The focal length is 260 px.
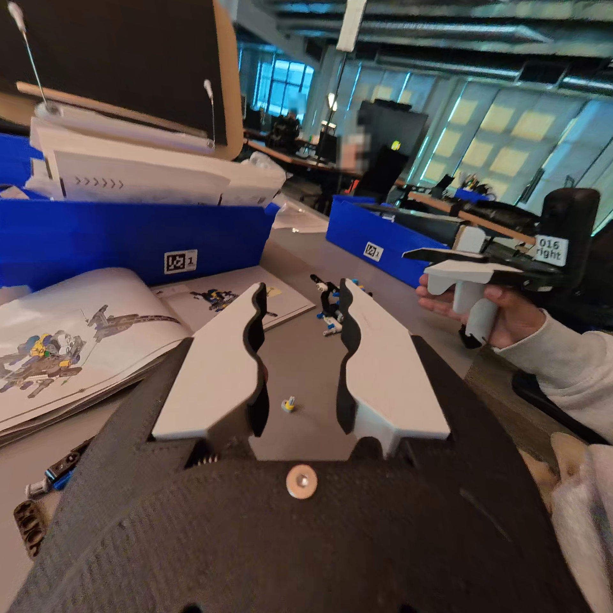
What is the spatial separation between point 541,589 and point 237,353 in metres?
0.079

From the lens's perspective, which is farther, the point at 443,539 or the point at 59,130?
the point at 59,130

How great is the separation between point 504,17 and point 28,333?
576.2 centimetres

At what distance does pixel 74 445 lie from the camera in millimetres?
163

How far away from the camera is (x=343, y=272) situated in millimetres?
511

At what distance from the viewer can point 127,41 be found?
1.122ft

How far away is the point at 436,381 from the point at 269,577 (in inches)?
2.37

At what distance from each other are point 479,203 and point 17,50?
5.951 ft

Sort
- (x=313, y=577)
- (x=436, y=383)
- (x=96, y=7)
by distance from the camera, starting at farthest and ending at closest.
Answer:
1. (x=96, y=7)
2. (x=436, y=383)
3. (x=313, y=577)

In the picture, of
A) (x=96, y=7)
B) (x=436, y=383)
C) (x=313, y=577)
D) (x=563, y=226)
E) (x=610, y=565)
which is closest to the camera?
(x=313, y=577)

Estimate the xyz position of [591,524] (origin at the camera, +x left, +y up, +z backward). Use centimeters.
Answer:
(-19.5, -15.0, -17.6)

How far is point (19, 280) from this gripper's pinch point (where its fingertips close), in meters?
0.253

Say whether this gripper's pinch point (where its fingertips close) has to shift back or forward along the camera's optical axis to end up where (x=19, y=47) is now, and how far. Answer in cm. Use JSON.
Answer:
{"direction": "forward", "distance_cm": 12.9}

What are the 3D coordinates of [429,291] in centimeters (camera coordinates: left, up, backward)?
(-16.6, 2.0, -34.8)

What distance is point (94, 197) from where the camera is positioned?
22.9 cm

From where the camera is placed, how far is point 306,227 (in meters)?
0.686

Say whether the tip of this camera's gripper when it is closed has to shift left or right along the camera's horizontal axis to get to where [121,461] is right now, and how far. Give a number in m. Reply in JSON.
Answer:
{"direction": "left", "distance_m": 0.041}

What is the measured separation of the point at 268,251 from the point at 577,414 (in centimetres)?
51.2

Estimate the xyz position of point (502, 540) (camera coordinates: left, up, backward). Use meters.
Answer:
(-0.033, -0.039, -0.043)

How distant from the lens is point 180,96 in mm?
392

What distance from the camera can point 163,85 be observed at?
0.376 metres

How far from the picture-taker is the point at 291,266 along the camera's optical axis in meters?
0.467

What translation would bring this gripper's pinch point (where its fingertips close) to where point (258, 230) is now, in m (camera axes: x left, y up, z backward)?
(0.070, 0.097, -0.224)

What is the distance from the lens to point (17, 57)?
28.1 centimetres

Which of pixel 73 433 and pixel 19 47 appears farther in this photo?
pixel 19 47

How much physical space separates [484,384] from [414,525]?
1868mm

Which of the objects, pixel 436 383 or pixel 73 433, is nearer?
pixel 436 383
